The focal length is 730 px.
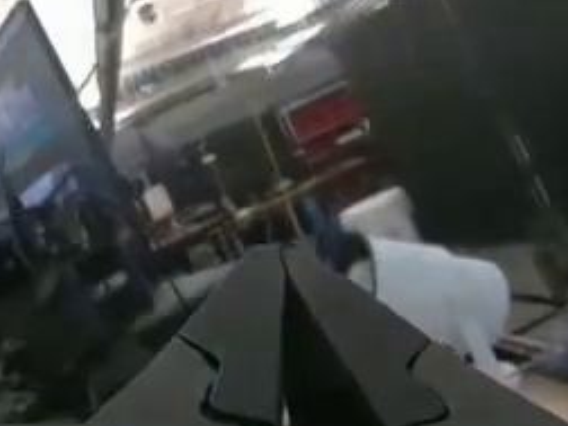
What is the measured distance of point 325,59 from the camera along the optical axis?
4543 millimetres

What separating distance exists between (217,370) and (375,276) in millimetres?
635

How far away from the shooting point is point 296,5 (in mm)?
4517

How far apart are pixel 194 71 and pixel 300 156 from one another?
2.736 feet

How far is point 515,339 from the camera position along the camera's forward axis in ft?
2.45

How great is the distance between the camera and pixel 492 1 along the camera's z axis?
13.250 feet

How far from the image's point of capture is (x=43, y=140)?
1107 millimetres

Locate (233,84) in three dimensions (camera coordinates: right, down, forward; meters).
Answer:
(-0.318, -0.790, 4.474)

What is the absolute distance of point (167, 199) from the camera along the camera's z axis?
436.1 cm

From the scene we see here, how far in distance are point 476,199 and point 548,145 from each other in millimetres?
466

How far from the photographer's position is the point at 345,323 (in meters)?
0.08

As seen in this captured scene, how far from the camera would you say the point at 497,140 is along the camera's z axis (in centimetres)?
403.2

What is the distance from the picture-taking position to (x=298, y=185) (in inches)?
176.74

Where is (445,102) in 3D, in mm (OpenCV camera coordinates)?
(868, -607, 4085)

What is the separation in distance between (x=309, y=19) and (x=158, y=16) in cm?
93.9

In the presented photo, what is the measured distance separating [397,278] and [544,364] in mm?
154

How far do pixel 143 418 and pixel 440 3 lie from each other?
166.31 inches

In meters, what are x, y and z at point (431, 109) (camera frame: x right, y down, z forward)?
(0.803, -0.576, 4.123)
